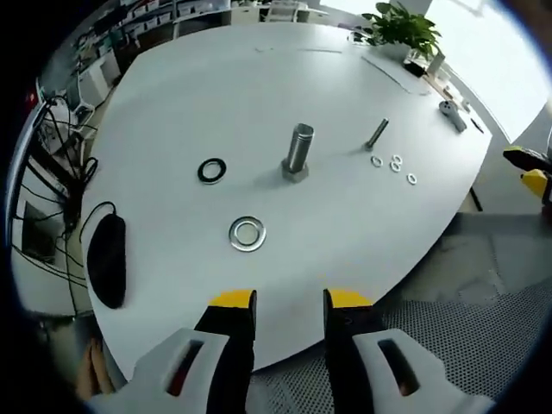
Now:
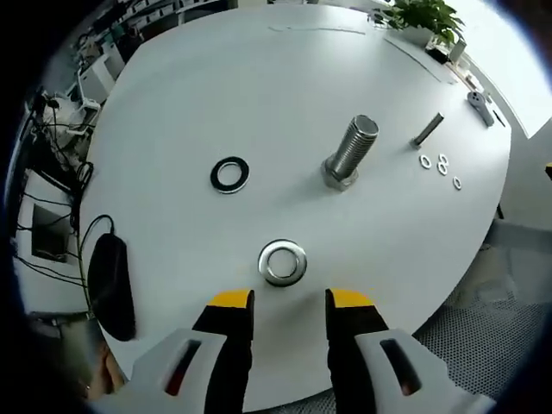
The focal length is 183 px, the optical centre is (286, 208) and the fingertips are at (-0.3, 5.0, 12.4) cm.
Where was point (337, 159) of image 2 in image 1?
[290, 157]
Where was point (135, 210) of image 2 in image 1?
[135, 198]
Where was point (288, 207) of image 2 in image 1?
[254, 194]
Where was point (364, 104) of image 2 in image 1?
[329, 117]
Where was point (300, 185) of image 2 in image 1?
[264, 177]
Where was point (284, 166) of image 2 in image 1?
[252, 164]
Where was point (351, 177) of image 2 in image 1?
[303, 171]
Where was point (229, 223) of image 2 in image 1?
[209, 207]
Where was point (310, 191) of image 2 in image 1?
[270, 182]
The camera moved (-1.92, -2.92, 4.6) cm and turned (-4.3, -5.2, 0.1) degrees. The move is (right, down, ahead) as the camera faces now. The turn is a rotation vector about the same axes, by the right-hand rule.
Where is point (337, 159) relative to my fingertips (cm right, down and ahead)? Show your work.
Match in image 1: (290, 157)
Lens distortion: too large to triangulate
Depth by eye ~ 13.4 cm
Right of the camera ~ 3.9 cm
Down from the camera ~ -3.9 cm
From the fingertips = (right, down, depth) - fingertips = (3.9, -3.9, 13.4) - (-0.3, 5.0, 12.4) = (4.2, -8.9, 1.0) cm
Between the fingers? no
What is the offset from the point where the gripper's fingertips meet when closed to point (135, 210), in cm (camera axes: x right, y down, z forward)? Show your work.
Match in image 1: (135, 198)
Lens distortion: too large to triangulate
Depth by eye ~ 14.1 cm
Right of the camera ~ -15.7 cm
Down from the camera ~ 0.1 cm
From the fingertips = (right, down, depth) - fingertips = (-15.7, 0.1, 14.1) - (-0.3, 5.0, 12.4) = (-15.4, -4.9, 1.7) cm
Between the fingers? no
